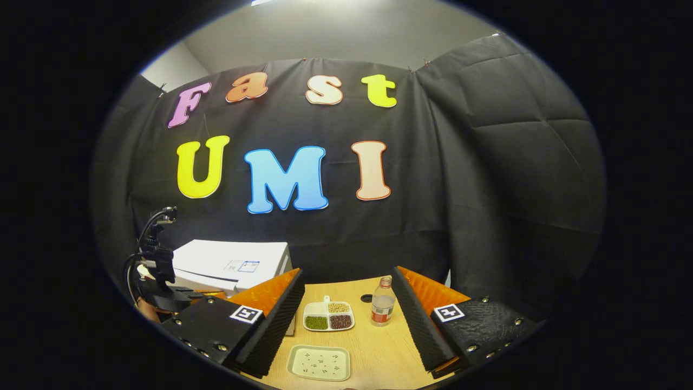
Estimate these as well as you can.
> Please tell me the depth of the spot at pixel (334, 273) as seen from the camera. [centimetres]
It's about 75.6 cm away.
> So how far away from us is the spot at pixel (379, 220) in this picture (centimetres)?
Somewhere near 80.3 cm.
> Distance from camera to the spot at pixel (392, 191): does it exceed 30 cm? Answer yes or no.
yes
